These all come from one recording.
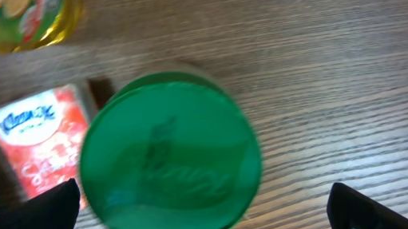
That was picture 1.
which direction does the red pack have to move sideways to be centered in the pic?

right

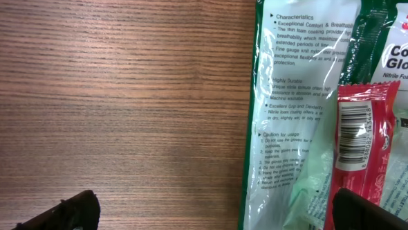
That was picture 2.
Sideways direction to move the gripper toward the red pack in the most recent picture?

right

